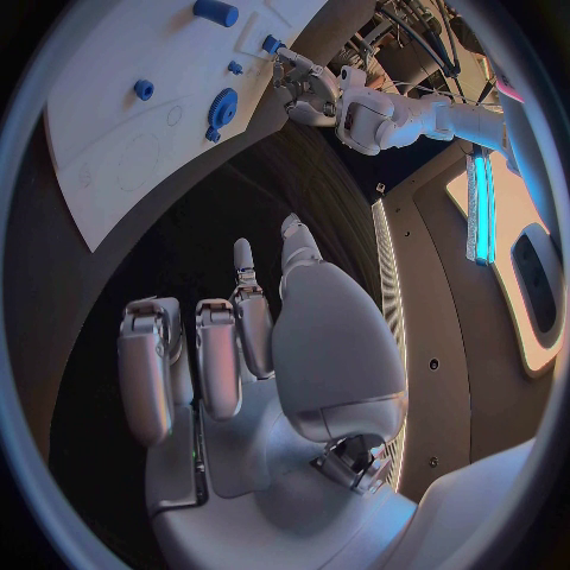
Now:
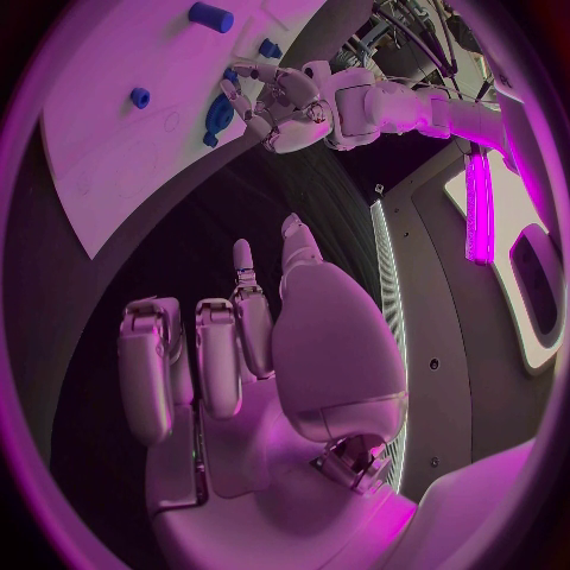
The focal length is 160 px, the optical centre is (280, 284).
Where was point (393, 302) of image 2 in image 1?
[393, 298]
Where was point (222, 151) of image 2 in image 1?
[225, 146]
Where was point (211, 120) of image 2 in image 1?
[214, 115]
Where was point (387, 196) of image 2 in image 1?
[389, 195]
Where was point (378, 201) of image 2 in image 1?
[379, 200]
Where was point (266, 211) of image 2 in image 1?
[268, 208]
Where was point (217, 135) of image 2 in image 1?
[220, 131]
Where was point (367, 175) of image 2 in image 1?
[369, 173]
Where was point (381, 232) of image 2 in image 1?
[382, 231]
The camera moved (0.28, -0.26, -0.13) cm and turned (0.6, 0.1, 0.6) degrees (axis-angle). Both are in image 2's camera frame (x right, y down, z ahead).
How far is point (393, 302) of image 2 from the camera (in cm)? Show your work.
Match in image 1: (393, 298)
Lens distortion: too large to triangulate
Depth: about 169.9 cm
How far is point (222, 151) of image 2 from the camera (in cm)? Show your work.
Match in image 1: (225, 146)
Lens distortion: too large to triangulate
Depth: about 33.6 cm
